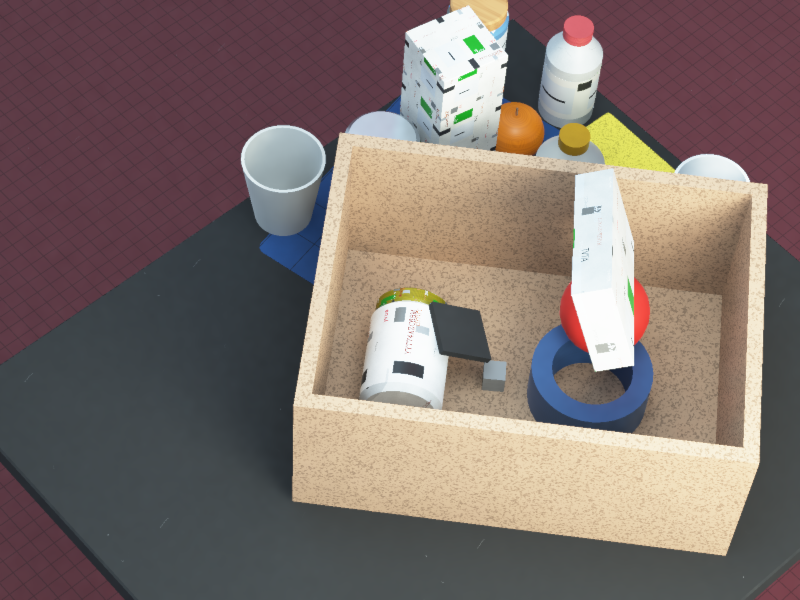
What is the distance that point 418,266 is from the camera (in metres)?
2.17

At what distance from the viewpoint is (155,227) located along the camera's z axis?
9.725 feet

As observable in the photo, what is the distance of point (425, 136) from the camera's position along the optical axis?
2142 millimetres

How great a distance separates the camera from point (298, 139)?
7.094ft

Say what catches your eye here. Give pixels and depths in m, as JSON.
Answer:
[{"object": "box", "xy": [454, 81], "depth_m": 2.050}, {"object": "bottle", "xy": [570, 74], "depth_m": 2.212}]

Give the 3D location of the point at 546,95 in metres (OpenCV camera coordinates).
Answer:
(0.150, -0.210, 2.259)

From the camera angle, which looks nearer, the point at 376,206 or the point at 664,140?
the point at 376,206

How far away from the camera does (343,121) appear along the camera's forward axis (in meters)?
3.08

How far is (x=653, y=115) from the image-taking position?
3.11m

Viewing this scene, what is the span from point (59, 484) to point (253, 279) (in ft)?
0.95

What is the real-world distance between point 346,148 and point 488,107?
16.1 cm

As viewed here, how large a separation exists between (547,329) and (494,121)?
209 mm

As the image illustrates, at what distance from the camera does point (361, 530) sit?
2.01 m

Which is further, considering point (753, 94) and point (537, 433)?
point (753, 94)

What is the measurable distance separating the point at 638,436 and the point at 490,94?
39.9 cm

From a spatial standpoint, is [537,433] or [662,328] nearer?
[537,433]

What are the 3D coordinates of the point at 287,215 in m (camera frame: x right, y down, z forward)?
(-0.110, -0.083, 2.153)

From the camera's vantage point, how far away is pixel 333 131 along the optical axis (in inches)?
120.83
